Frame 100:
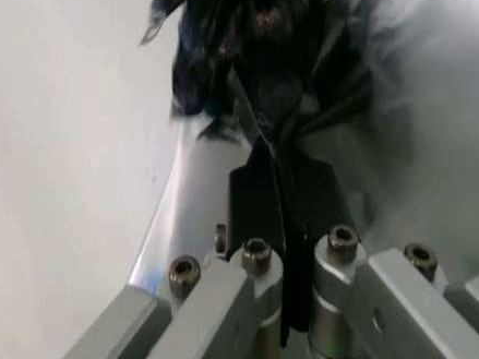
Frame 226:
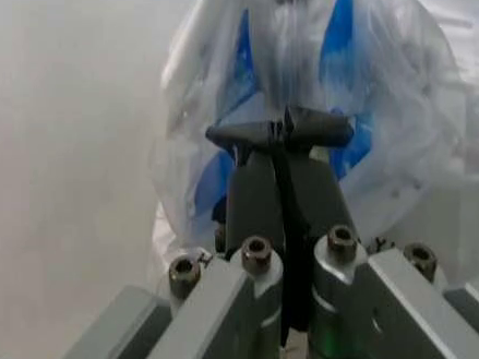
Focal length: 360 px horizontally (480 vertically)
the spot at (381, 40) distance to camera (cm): 28.9
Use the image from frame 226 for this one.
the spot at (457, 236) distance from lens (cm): 30.6
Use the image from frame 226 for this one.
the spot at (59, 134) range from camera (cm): 51.0
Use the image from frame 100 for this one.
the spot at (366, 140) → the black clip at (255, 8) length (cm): 5.6
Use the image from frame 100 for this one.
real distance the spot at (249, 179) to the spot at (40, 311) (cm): 38.5
